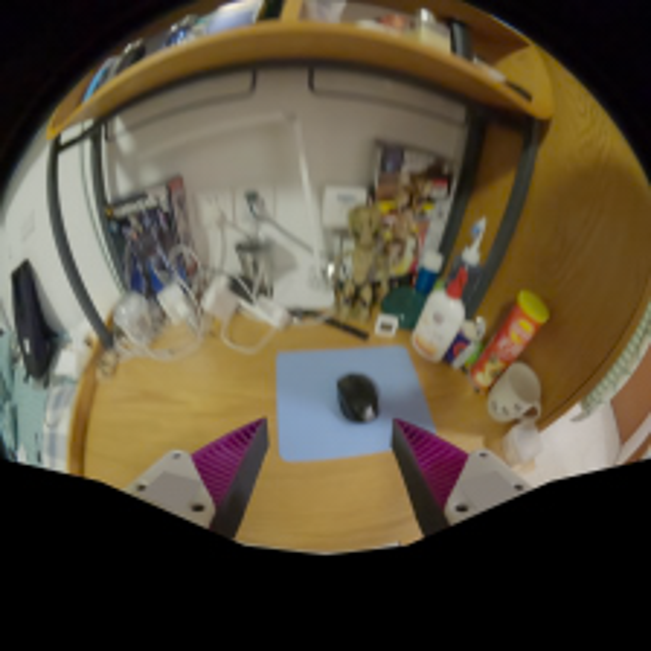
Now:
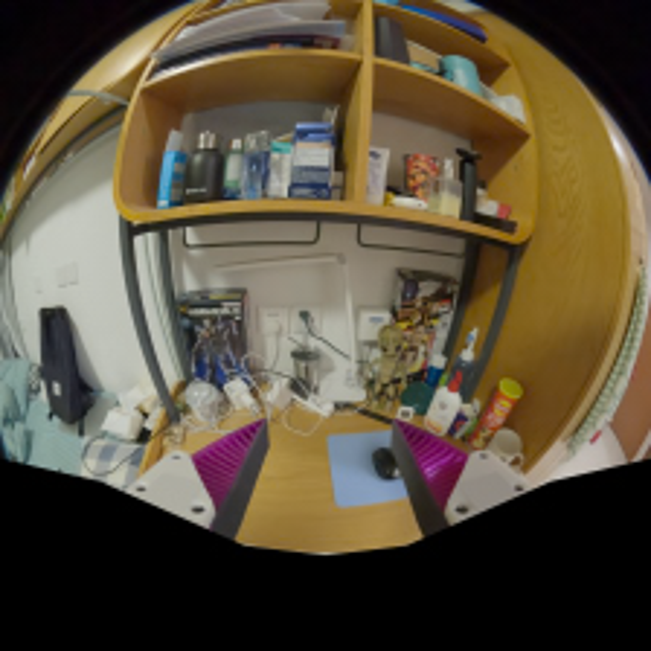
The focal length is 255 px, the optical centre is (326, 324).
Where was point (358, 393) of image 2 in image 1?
[325, 297]
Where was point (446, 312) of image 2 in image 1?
[442, 198]
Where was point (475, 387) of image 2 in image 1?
[480, 301]
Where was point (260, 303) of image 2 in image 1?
[196, 188]
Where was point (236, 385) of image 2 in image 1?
[171, 292]
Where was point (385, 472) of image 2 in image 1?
[352, 410]
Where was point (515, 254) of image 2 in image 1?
[534, 134]
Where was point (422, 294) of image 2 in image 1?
[409, 168]
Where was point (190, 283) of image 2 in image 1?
[123, 184]
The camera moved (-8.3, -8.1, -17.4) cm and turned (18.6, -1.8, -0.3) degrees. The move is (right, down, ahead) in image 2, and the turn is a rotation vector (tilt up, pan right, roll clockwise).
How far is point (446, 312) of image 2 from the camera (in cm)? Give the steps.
In image 1: (442, 198)
Lens distortion: too large to triangulate
Depth ≈ 70.6 cm
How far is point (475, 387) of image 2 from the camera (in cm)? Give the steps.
In image 1: (480, 301)
Lens distortion: too large to triangulate
Depth ≈ 68.1 cm
